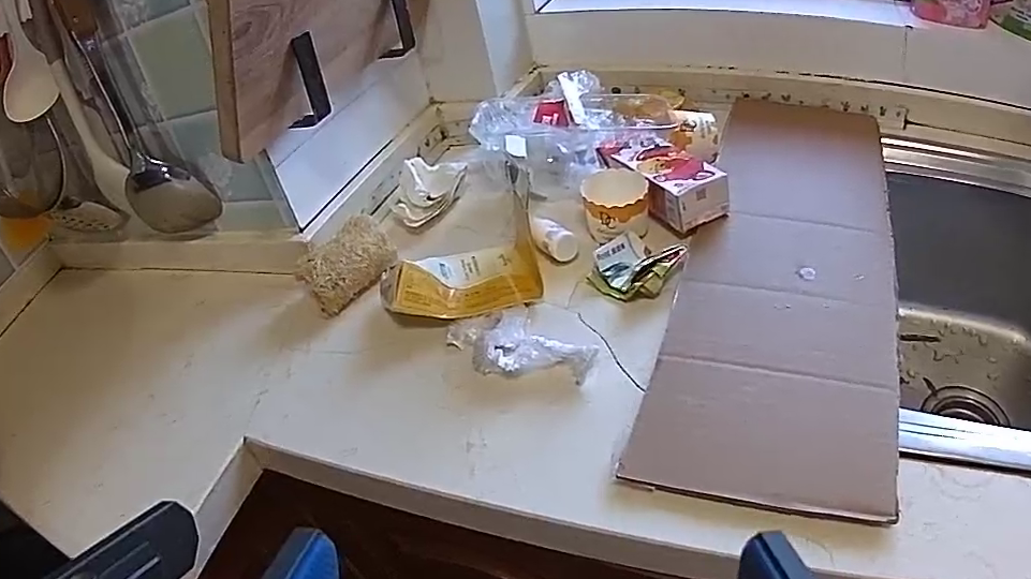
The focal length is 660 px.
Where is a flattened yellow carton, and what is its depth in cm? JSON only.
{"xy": [469, 283], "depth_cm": 50.8}
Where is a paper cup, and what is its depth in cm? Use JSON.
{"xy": [614, 205], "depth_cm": 49.8}
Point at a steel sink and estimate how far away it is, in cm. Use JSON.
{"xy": [1027, 312], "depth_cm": 59.1}
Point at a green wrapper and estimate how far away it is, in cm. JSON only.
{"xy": [629, 271], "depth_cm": 49.9}
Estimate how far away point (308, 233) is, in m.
0.562
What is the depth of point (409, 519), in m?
0.456
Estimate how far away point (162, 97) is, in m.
0.481
